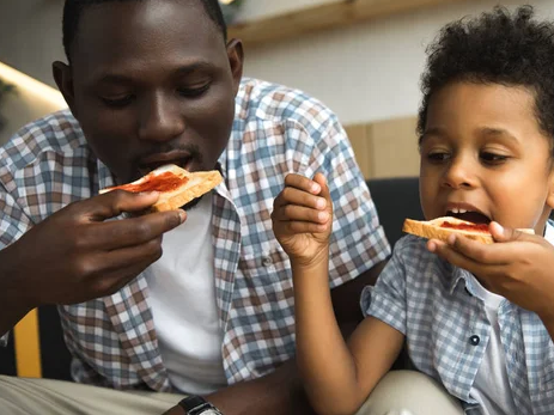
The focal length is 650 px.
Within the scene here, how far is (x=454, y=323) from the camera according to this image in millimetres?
1340

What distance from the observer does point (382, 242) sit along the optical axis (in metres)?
1.67

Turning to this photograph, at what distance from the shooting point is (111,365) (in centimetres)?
169

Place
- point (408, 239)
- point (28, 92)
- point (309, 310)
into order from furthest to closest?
point (28, 92), point (408, 239), point (309, 310)

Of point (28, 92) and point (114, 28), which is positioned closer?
point (114, 28)

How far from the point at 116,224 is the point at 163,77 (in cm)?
39

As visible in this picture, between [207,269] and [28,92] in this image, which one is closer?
[207,269]

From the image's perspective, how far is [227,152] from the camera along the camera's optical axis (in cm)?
169

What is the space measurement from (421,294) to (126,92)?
776 mm

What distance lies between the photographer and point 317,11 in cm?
369

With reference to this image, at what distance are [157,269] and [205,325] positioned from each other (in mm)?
187

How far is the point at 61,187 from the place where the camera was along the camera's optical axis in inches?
67.1

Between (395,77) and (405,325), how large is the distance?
2439 mm

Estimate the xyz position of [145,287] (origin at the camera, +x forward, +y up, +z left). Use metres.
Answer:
(1.64, -0.20, 0.33)

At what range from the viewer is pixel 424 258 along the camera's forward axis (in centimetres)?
146

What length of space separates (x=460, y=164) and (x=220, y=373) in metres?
0.84

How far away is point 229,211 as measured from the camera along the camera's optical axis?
1.63 metres

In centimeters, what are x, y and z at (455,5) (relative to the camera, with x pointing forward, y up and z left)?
(329, 102, -90)

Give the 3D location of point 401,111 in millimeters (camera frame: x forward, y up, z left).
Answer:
(3579, 526, -685)

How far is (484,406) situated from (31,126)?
1342mm

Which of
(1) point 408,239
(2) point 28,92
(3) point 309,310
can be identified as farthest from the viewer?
(2) point 28,92

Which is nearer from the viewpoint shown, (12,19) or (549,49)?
(549,49)

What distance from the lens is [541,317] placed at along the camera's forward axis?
43.0 inches
